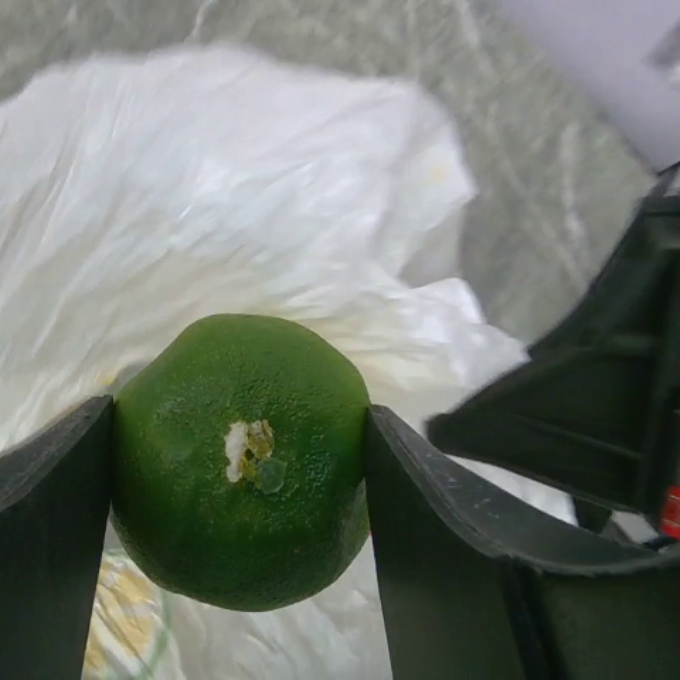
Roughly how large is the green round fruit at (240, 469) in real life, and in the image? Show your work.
Real size ≈ 6.4 cm
Edges: (239, 609), (242, 315)
Size in pixels = √((242 - 239)² + (609 - 315)²) = 294 px
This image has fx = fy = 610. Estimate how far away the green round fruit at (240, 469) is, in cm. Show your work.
Distance from the camera = focal length × real size / size in pixels = 610 × 6.4 / 294 = 13.3 cm
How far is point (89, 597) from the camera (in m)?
0.122
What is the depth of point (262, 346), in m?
0.135
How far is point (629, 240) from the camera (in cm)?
20.3
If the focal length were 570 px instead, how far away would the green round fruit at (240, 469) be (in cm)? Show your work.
Distance from the camera = focal length × real size / size in pixels = 570 × 6.4 / 294 = 12.4 cm
